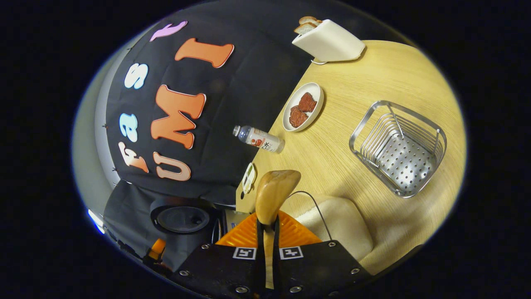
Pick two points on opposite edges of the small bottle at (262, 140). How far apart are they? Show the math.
Physical size ≈ 19.9 cm
Opposite edges: (233, 129), (283, 148)
Size in the image = √((283 - 233)² + (148 - 129)²) = 53 px
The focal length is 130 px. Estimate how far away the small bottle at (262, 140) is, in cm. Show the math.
Depth = focal length · physical size / size in the image = 130 · 19.9 / 53 = 48.8 cm
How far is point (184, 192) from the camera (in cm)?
104.0
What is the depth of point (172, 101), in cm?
53.3
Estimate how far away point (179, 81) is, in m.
0.48
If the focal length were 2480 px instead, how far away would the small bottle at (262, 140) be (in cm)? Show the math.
Depth = focal length · physical size / size in the image = 2480 · 19.9 / 53 = 931.2 cm
